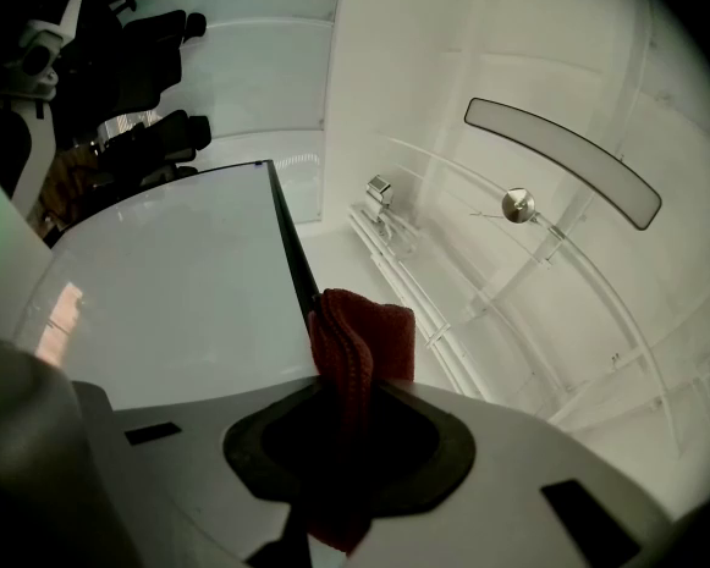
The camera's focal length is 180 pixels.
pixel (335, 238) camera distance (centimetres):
280.9
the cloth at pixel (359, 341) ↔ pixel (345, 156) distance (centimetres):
255.9
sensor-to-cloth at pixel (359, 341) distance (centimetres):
9.8
